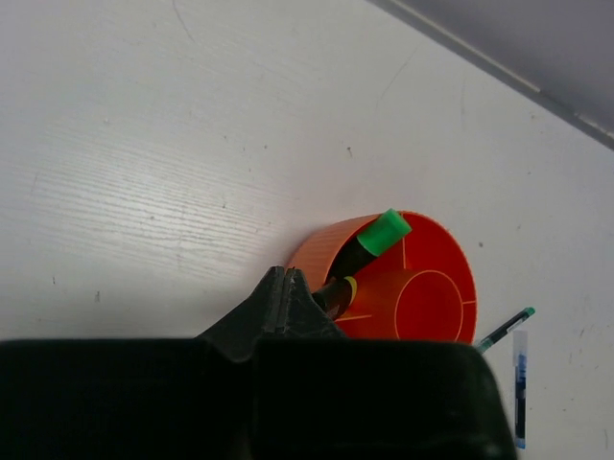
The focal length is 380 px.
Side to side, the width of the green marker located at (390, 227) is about 21 mm.
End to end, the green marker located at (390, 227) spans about 69 mm.
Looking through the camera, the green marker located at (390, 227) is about 265 mm away.
